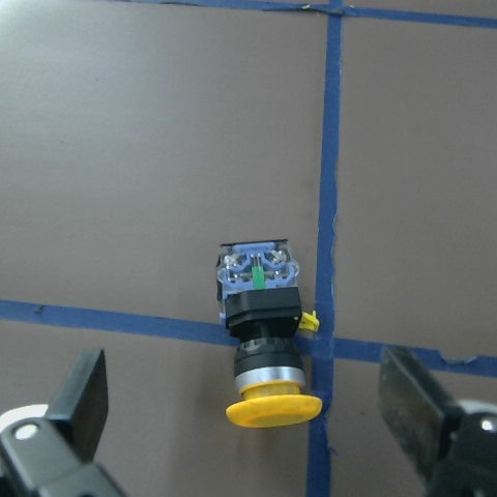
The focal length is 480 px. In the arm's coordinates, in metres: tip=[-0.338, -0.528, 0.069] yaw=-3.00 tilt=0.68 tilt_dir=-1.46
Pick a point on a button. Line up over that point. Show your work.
Button: at (263, 331)
Going straight down, the gripper lands at: (235, 391)
Gap right in the picture: about 0.012 m
Gap up in the picture: about 0.025 m
Picture right, in the arm's axes = (cos(yaw), sin(yaw)) = (cos(-3.00), sin(-3.00)) = (-0.990, -0.141)
Picture up, in the arm's axes = (-sin(yaw), cos(yaw)) = (0.141, -0.990)
Move = gap right * picture right + gap up * picture up = 0.012 * (-0.990, -0.141) + 0.025 * (0.141, -0.990) = (-0.008, -0.026) m
Target = tip + move = (-0.338, -0.528) + (-0.008, -0.026) = (-0.346, -0.554) m
Length of the move = sqrt((-0.008)^2 + (-0.026)^2) = 0.027 m
Lined up before moving (within 0.02 m)? 0.027 >= 0.02, so no
